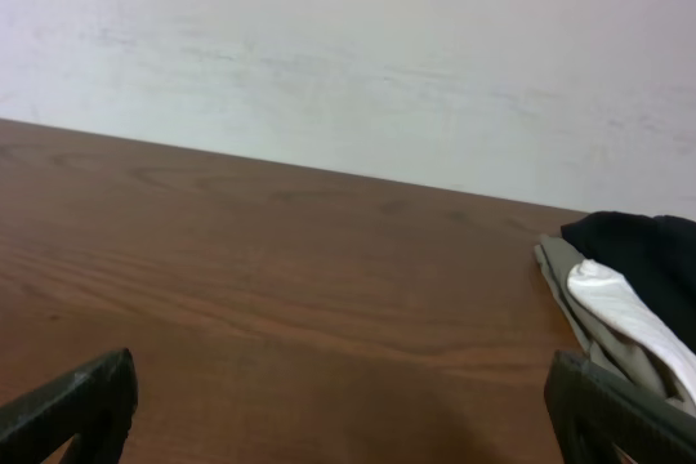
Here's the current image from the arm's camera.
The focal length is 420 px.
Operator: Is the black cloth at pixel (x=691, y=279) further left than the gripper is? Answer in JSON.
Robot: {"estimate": false}
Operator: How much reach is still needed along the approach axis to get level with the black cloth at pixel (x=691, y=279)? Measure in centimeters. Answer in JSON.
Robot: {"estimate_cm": 25.1}
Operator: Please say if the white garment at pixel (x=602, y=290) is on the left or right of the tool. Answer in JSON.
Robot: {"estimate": "right"}
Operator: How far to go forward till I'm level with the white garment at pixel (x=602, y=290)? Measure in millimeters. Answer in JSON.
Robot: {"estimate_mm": 247}
